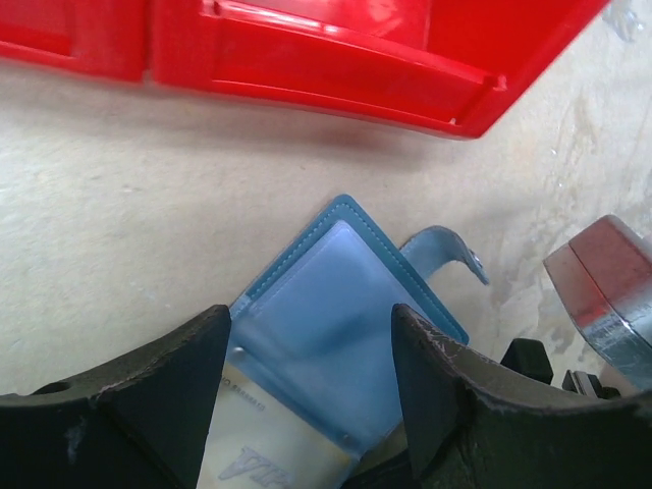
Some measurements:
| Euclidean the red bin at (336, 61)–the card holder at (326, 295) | 9.1 cm |
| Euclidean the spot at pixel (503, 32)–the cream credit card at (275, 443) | 18.5 cm |
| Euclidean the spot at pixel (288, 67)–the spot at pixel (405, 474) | 17.0 cm |
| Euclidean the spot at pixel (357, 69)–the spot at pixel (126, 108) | 7.7 cm |
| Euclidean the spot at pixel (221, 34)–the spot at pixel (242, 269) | 8.5 cm |
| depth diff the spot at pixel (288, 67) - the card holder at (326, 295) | -5.3 cm |
